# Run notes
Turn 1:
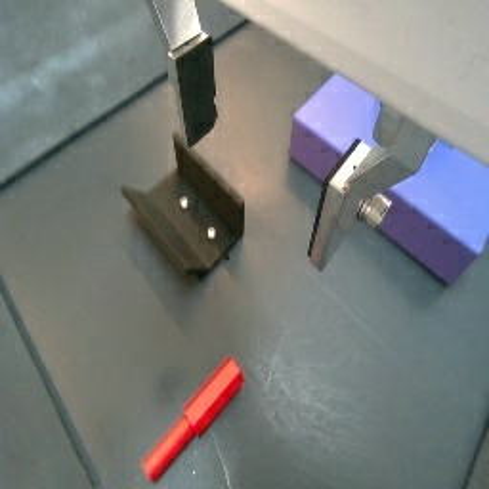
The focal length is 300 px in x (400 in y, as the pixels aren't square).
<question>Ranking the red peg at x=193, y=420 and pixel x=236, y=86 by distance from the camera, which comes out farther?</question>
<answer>Pixel x=236, y=86</answer>
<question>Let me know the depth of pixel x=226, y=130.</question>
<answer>45 centimeters</answer>
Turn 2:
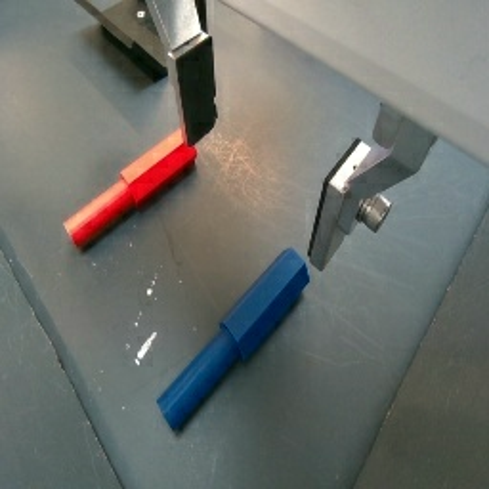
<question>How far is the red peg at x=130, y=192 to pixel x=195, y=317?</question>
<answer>8 centimeters</answer>
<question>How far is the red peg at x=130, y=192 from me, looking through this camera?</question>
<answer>21 centimeters</answer>
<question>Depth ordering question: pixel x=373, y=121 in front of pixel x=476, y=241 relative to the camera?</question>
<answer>No</answer>
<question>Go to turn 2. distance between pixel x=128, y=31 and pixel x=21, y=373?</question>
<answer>28 centimeters</answer>
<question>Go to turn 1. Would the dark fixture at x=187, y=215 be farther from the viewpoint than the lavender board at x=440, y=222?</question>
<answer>Yes</answer>
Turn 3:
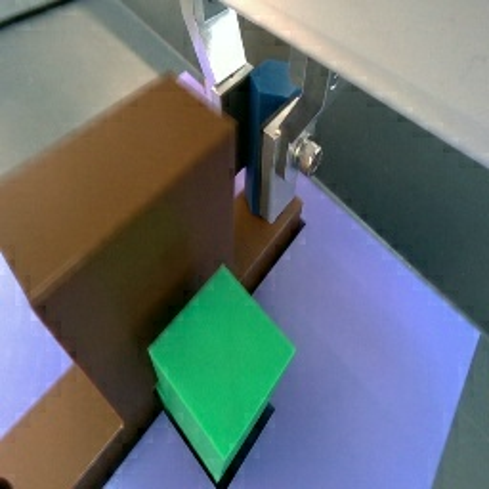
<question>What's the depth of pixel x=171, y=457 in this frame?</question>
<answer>12 centimeters</answer>
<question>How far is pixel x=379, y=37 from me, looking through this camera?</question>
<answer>6 centimeters</answer>
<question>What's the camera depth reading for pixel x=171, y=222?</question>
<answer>8 centimeters</answer>
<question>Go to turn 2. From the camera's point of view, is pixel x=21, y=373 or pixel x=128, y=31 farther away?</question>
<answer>Pixel x=128, y=31</answer>
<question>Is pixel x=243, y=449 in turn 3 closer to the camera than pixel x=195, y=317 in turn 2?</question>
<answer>Yes</answer>
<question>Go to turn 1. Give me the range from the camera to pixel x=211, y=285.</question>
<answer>34 centimeters</answer>
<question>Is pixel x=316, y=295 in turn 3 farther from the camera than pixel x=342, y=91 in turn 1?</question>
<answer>No</answer>
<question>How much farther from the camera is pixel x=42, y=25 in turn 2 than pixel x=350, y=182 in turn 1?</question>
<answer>24 centimeters</answer>
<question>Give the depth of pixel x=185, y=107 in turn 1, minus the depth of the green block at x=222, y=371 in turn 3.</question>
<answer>8 centimeters</answer>
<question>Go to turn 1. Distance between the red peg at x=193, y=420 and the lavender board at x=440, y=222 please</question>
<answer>29 centimeters</answer>
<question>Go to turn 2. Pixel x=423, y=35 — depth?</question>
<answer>6 centimeters</answer>
